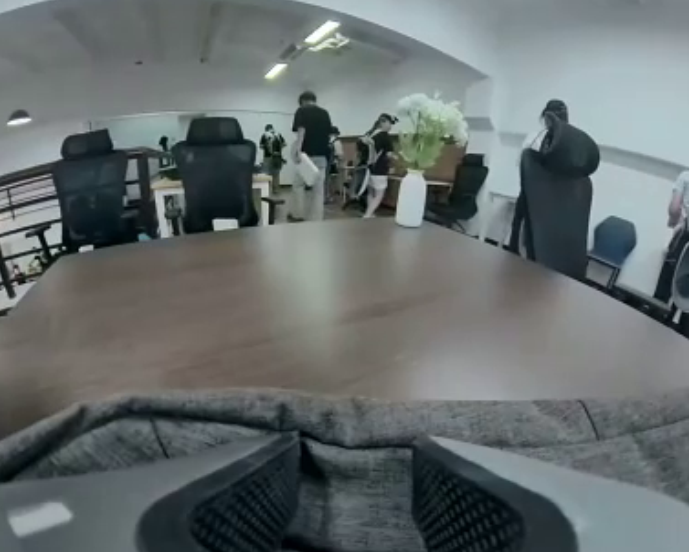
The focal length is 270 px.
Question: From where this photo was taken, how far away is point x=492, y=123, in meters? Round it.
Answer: about 2.85 m

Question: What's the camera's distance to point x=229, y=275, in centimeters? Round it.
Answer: about 33 cm

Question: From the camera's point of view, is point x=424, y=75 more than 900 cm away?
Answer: nope

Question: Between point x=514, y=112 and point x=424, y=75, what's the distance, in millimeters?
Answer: about 1596 mm

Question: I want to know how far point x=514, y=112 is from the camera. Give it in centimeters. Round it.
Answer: about 269 cm

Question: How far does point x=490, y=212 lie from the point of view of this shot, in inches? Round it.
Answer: about 127 in

